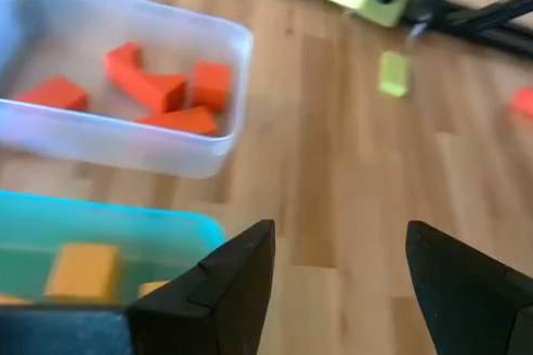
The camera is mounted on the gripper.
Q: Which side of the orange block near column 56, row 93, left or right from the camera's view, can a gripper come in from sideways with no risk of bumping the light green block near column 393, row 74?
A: left
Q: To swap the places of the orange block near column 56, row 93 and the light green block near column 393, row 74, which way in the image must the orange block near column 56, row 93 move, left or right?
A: right
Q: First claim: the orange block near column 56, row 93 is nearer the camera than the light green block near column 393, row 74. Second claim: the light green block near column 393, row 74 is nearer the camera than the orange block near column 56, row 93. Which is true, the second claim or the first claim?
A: the first claim
